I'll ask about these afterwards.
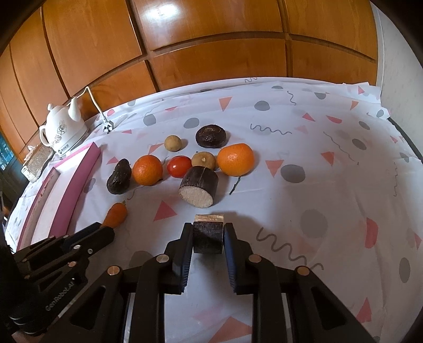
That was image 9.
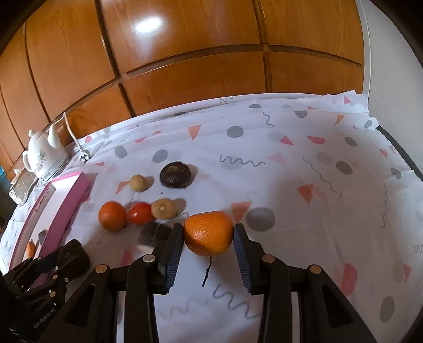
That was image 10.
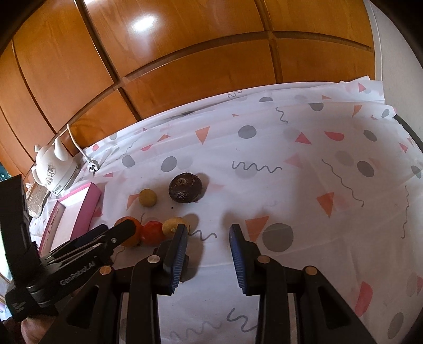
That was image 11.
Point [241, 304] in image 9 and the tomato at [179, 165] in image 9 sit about 0.156 m from each other.
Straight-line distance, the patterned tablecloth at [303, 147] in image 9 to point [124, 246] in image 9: 0.252 m.
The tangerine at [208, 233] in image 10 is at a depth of 0.106 m.
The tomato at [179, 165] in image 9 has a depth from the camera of 0.187 m.
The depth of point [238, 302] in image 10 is 0.106 m.
